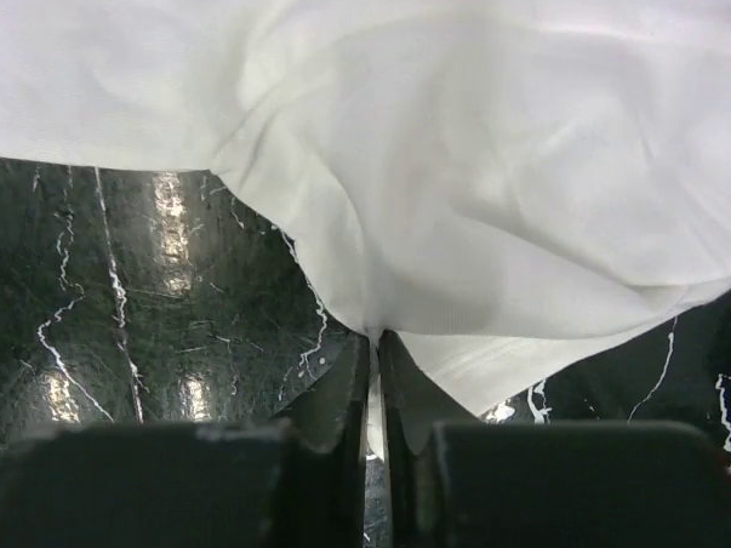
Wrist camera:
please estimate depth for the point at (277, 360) That's 0.154 m.
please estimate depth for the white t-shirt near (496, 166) That's 0.126 m.
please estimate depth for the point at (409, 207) That's 0.131 m.
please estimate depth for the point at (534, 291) That's 0.142 m.
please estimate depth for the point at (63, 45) That's 0.109 m.
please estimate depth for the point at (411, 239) That's 0.135 m.
